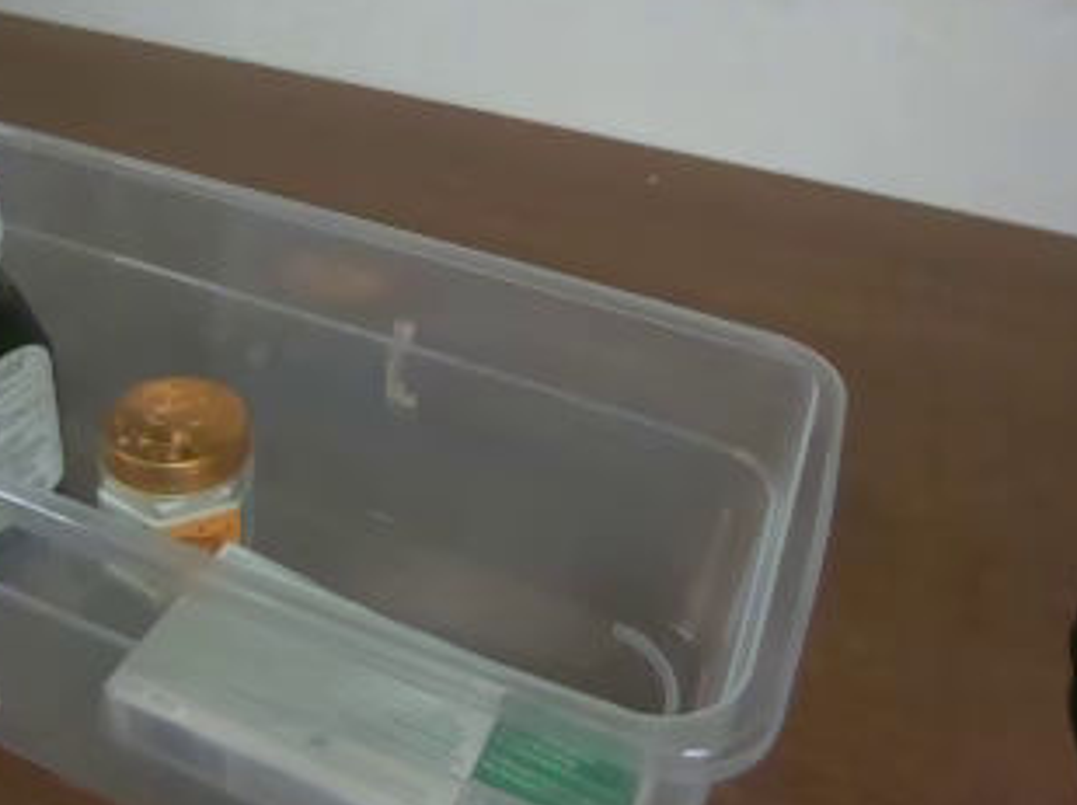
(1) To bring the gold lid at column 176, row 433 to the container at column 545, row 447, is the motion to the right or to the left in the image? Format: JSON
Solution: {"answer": "right"}
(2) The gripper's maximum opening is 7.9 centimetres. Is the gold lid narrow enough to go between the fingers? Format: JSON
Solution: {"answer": true}
